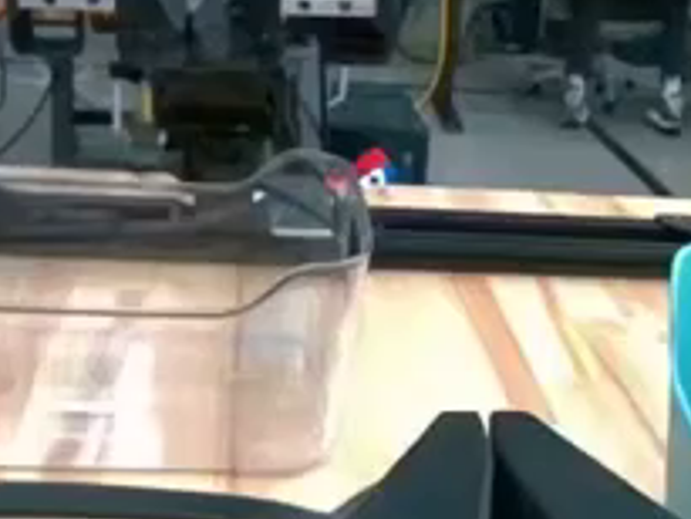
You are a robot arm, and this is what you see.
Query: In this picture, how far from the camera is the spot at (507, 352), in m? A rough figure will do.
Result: 0.62
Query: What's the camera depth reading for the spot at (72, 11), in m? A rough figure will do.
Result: 0.54
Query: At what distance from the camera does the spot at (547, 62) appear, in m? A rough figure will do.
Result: 4.20
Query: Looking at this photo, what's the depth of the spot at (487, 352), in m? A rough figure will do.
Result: 0.62
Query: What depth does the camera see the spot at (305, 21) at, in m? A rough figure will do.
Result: 0.55
